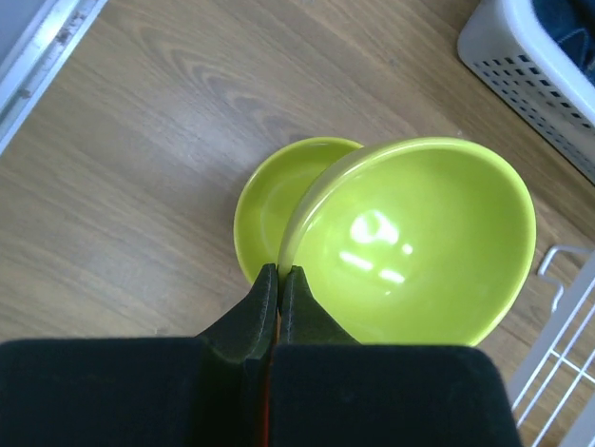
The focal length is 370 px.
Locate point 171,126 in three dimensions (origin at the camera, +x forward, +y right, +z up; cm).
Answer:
(25.1, -8.5, 6.5)

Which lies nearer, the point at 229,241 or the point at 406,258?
the point at 406,258

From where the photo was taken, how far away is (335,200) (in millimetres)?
170

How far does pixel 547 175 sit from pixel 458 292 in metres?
0.210

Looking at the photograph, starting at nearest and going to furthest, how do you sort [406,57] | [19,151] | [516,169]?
[19,151] < [406,57] < [516,169]

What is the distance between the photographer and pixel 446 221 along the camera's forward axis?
0.177 m

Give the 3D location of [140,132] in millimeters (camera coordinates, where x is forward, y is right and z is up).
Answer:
(247, -104, 60)

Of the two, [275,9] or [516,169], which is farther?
[516,169]

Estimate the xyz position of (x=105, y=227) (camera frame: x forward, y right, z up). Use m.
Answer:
(0.249, -0.129, -0.003)

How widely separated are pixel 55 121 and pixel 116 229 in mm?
77

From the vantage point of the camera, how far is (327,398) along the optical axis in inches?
1.20

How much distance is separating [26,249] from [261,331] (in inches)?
9.11

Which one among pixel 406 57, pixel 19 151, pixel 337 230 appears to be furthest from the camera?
pixel 406 57

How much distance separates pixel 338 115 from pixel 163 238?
153mm

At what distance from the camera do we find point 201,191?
260 millimetres

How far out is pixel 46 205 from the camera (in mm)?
241

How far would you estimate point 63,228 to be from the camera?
0.244 meters

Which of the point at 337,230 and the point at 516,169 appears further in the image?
the point at 516,169

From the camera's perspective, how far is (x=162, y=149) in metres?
0.251

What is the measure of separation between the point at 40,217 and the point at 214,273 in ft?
0.386

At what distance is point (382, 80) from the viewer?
10.93 inches

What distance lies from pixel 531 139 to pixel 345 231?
0.759 feet

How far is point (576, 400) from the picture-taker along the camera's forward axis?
35.6cm
